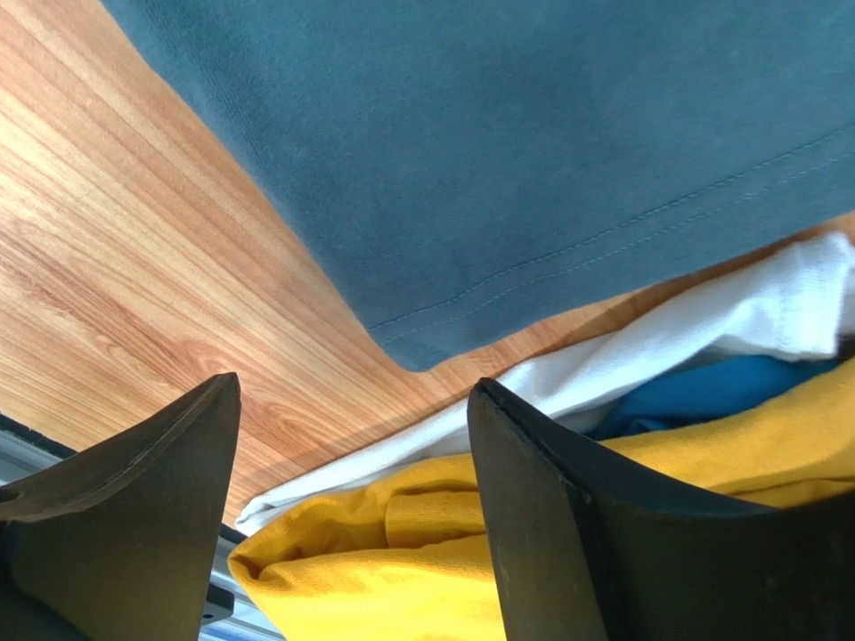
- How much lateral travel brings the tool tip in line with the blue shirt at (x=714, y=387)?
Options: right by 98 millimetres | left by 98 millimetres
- right by 98 millimetres
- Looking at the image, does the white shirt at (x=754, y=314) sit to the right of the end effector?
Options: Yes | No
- Yes
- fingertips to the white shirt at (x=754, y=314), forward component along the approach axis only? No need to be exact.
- 11 millimetres
